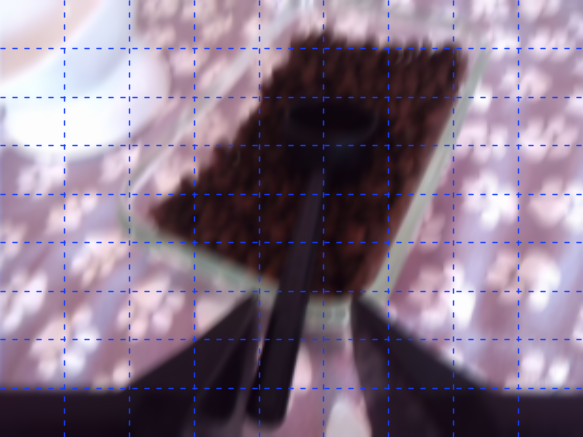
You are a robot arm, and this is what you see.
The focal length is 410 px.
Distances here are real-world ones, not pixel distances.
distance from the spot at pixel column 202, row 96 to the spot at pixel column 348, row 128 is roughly 73 millimetres
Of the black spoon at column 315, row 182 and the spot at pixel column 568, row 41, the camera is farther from the spot at pixel column 568, row 41.
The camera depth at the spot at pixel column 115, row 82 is 262 millimetres.
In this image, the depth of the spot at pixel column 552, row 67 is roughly 290 millimetres.
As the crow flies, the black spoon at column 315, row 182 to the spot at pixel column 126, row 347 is 119 millimetres.
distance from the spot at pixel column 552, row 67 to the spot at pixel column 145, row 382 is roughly 326 millimetres
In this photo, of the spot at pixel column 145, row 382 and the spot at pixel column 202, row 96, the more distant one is the spot at pixel column 202, row 96.
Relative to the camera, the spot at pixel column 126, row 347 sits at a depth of 196 millimetres.
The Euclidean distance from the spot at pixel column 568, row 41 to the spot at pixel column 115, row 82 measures 322 millimetres.
